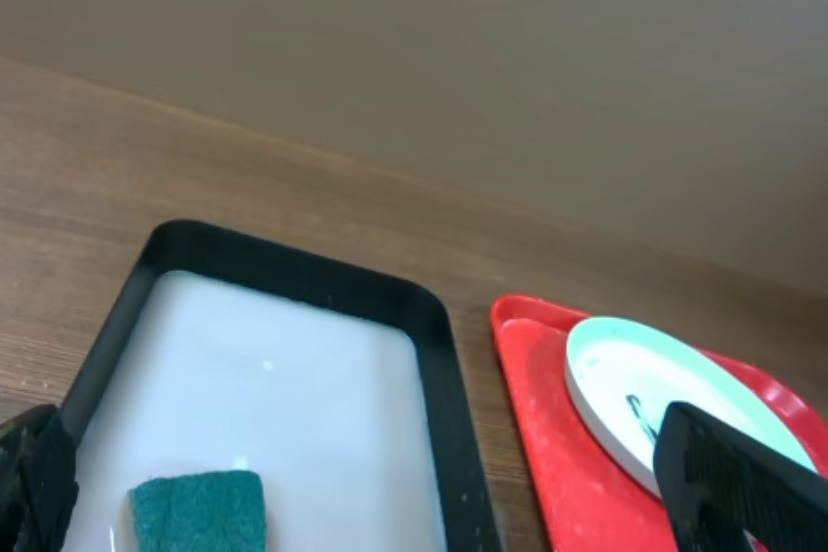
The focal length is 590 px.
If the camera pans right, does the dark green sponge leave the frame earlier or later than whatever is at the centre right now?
Earlier

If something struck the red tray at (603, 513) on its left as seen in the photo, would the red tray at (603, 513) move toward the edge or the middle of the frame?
The edge

